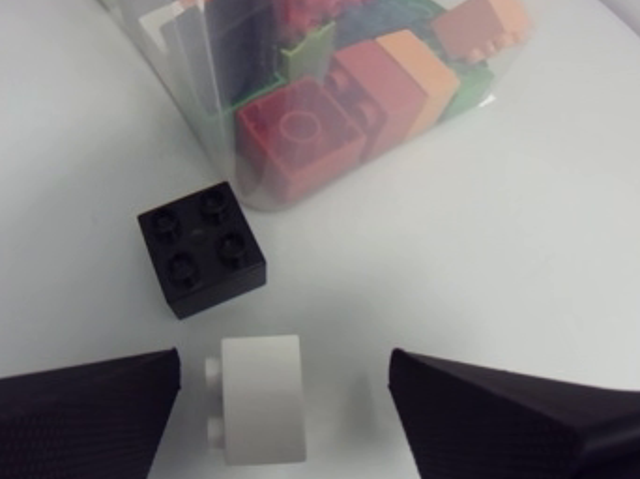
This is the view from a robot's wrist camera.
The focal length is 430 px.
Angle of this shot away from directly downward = 27°
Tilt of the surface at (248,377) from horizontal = 1°
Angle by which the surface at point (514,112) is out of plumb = 90°
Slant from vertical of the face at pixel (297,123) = 4°
